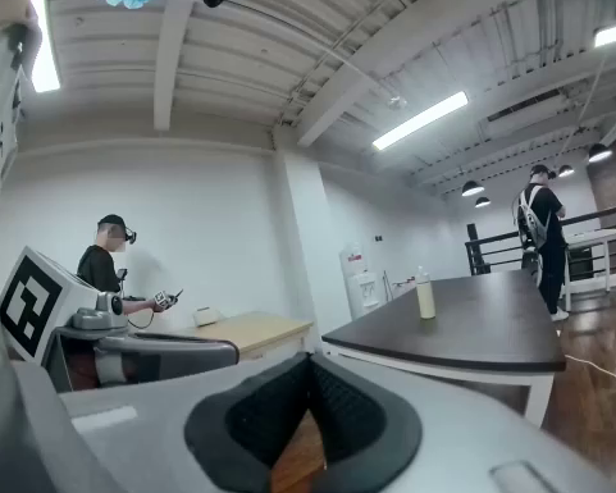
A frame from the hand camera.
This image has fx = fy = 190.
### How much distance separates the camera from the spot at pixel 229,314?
1627 millimetres.

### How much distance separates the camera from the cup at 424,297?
648 millimetres.

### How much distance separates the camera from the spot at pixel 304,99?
1859 millimetres.

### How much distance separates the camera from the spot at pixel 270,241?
2021 millimetres.

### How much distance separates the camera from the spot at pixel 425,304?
645 millimetres.

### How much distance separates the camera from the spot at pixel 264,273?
1905 millimetres.

